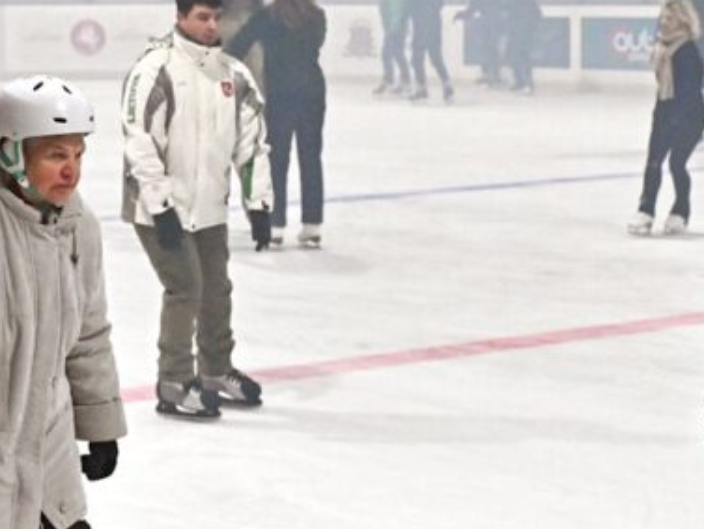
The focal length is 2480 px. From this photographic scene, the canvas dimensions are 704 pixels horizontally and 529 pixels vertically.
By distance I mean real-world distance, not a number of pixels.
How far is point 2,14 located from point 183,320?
2817cm

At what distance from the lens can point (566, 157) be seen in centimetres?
2095

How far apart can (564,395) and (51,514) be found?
4816mm

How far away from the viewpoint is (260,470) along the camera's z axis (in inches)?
310

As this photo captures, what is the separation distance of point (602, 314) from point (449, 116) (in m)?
15.5

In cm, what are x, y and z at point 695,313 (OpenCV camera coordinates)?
(159, 23, 1170)

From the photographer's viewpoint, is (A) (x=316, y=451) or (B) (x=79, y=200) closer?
(B) (x=79, y=200)

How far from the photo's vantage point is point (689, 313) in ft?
38.4

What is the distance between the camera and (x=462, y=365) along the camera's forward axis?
10.0 metres

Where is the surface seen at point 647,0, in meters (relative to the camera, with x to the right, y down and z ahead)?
(4.09, -3.66, 34.93)

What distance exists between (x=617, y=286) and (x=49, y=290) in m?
8.16

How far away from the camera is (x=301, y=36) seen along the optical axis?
13796mm

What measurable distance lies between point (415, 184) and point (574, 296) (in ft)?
21.1

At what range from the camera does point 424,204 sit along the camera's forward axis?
16.9 metres

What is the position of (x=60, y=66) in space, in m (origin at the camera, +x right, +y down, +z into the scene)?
(-4.30, -2.93, 36.47)

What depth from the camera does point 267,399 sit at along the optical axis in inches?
365

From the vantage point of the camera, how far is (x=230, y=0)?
1451cm

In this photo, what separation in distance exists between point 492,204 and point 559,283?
13.9 feet

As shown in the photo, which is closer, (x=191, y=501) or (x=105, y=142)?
(x=191, y=501)

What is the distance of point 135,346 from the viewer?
1056 cm

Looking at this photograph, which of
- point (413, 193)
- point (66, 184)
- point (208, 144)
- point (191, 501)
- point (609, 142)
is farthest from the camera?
point (609, 142)

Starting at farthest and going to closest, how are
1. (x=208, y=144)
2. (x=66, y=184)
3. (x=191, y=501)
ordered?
(x=208, y=144) > (x=191, y=501) > (x=66, y=184)

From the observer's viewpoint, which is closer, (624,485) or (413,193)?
(624,485)
